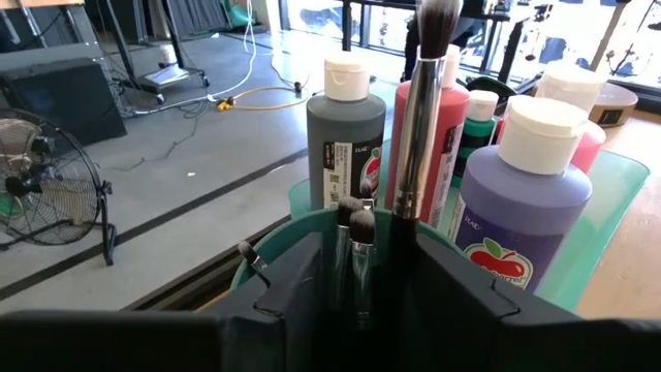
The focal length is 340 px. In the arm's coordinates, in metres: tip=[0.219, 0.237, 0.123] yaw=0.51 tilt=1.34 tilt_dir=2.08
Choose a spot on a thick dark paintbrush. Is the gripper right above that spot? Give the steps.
Thick dark paintbrush: pixel (419, 114)
Spot straight below the gripper: (364, 247)
Offset right in the image ≈ 0.011 m
Offset up in the image ≈ -0.001 m
Image right, in the arm's axes = (cos(yaw), sin(yaw)) = (cos(0.51), sin(0.51)) = (0.873, 0.488)
Image up, in the arm's axes = (-sin(yaw), cos(yaw)) = (-0.488, 0.873)
Move = offset right * image right + offset up * image up = 0.011 * (0.873, 0.488) + (-0.001) * (-0.488, 0.873) = (0.010, 0.004) m
New position = tip + move = (0.219, 0.237) + (0.010, 0.004) = (0.229, 0.241) m
Length of the move = sqrt(0.010^2 + 0.004^2) = 0.011 m
Lined up (within 0.02 m)? 0.011 < 0.02, so yes
